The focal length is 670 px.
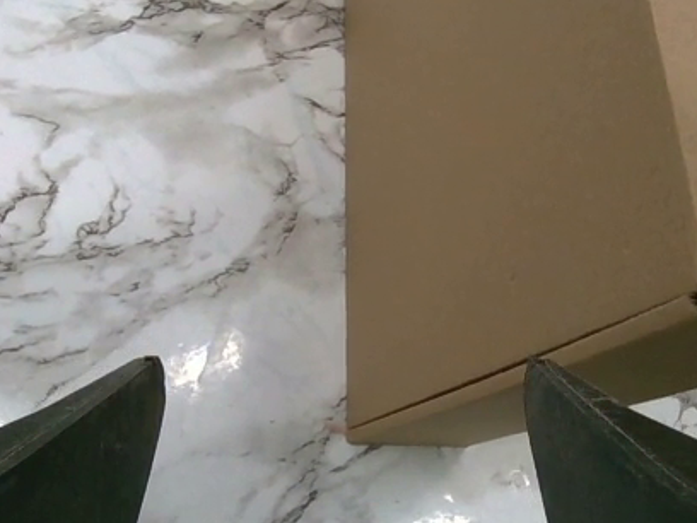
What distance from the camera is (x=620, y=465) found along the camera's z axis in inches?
3.61

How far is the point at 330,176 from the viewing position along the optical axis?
1.079 feet

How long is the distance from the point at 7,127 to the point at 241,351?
13.0cm

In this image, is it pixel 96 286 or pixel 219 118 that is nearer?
pixel 96 286

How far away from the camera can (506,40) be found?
212 mm

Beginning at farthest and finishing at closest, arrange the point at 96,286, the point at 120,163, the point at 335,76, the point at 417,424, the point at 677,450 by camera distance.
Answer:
the point at 335,76
the point at 120,163
the point at 96,286
the point at 417,424
the point at 677,450

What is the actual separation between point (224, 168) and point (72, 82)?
7.2 cm

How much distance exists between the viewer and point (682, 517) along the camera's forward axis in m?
0.073

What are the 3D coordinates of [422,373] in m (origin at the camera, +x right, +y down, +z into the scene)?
(0.026, 0.039, 0.231)

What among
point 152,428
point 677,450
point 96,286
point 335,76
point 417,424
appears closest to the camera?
point 677,450

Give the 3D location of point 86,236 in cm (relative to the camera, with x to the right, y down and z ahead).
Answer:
(-10.4, -1.0, 26.9)

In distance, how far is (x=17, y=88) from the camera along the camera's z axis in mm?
282

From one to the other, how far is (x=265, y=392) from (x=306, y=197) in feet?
0.314

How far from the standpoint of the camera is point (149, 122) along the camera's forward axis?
0.983 feet

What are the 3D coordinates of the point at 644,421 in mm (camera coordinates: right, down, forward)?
(47, 25, 103)

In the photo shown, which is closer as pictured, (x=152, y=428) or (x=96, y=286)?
(x=152, y=428)

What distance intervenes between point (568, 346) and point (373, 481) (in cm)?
14.2

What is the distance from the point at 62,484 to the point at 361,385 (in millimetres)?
182

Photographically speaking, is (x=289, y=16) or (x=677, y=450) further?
(x=289, y=16)

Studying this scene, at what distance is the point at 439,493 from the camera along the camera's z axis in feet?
0.948

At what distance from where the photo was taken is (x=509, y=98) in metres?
0.205

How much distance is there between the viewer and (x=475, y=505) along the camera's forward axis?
294 millimetres

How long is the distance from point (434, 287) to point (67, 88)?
18.0 cm
